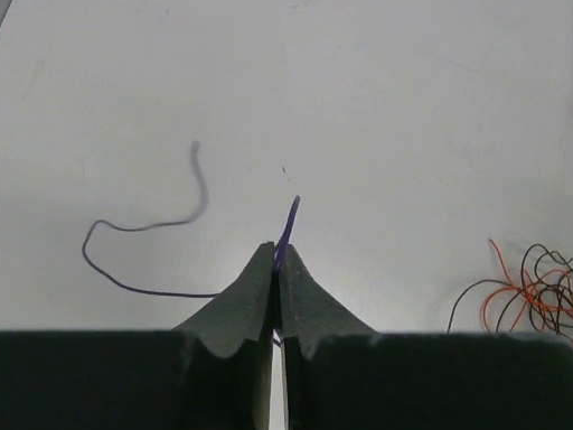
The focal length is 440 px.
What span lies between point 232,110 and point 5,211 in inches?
8.81

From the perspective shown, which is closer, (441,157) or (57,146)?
(57,146)

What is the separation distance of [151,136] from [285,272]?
335mm

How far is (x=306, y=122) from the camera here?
44.0 centimetres

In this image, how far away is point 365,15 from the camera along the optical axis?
1.549 ft

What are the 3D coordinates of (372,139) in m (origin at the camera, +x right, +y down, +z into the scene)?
(0.084, -0.077, 0.450)

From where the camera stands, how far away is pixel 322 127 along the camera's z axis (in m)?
0.443

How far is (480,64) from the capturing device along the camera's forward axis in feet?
1.601

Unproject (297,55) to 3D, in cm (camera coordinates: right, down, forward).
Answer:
(0.8, -16.4, 44.9)

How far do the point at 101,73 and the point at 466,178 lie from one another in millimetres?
383

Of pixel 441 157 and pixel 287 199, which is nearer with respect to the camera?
pixel 287 199

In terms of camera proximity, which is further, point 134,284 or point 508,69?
point 508,69

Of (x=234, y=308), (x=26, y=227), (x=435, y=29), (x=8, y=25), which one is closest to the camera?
(x=234, y=308)

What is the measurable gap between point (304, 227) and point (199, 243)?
101 mm

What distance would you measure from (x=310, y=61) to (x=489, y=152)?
0.216 metres

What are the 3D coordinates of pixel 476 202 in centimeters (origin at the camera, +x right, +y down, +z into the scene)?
(19.6, -1.3, 46.1)

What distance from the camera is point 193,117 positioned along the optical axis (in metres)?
0.419

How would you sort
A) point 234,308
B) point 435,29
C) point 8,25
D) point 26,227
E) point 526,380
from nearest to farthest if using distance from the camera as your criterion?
1. point 526,380
2. point 234,308
3. point 26,227
4. point 8,25
5. point 435,29

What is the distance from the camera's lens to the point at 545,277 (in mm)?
463

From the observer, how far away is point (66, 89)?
1.319 ft

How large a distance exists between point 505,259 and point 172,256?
0.336 meters

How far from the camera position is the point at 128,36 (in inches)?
16.54

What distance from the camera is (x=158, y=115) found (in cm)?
41.3
